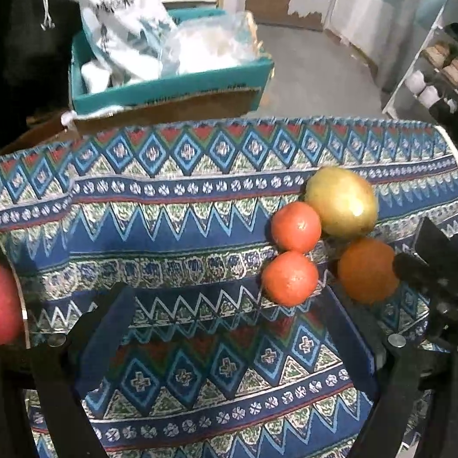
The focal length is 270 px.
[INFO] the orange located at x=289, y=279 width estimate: 1.7 inches
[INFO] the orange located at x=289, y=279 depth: 7.7 inches
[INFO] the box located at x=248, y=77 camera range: 16.8 inches
